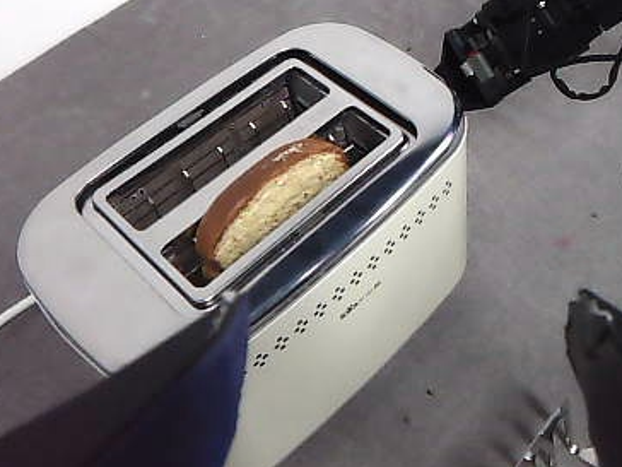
Which way should the end effector shift to line up with the bread, left or right? left
Check the distance from my fingertips to the toaster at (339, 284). approx. 0.288 metres
The bread: still ahead of the fingertips after they advance 0.1 metres in the direction they face? Reply YES or NO. YES
